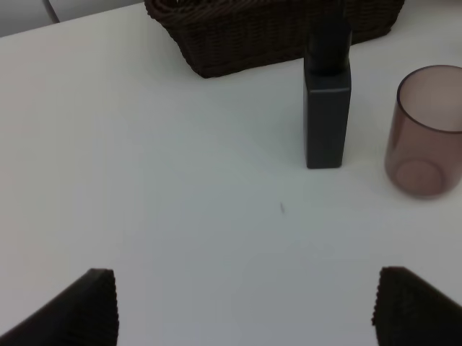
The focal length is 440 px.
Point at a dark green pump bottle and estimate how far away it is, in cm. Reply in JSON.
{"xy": [328, 107], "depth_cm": 35.6}
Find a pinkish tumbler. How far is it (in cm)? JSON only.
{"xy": [426, 133], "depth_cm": 31.6}
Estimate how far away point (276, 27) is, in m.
0.474
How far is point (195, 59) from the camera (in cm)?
48.4
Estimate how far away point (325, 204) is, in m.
0.403
